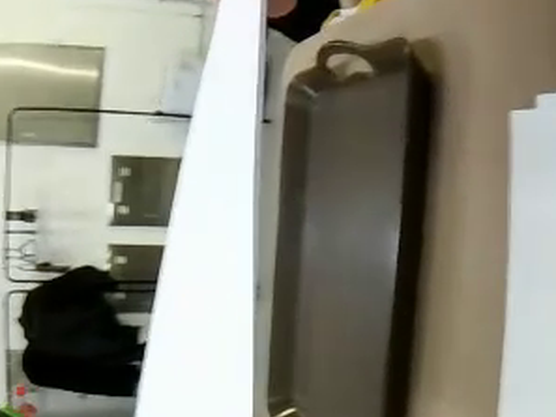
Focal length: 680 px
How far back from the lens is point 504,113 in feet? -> 1.3
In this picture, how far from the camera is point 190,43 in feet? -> 14.0
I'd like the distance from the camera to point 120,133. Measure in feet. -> 13.7
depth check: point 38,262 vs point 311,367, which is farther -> point 38,262
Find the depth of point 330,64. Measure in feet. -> 2.1
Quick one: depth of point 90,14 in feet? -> 13.5
